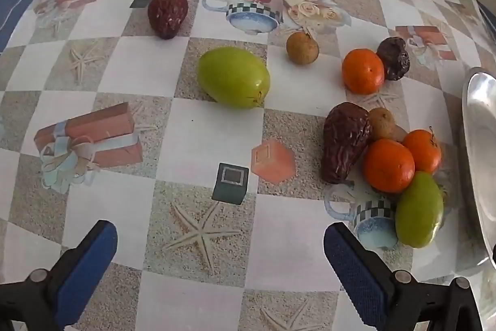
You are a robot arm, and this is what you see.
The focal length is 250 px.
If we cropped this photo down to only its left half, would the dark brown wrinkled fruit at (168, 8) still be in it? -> yes
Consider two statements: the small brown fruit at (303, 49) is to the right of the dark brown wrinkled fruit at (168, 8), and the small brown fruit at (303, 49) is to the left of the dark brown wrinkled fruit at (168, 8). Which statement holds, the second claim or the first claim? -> the first claim
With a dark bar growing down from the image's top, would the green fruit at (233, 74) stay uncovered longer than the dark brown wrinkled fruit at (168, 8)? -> yes
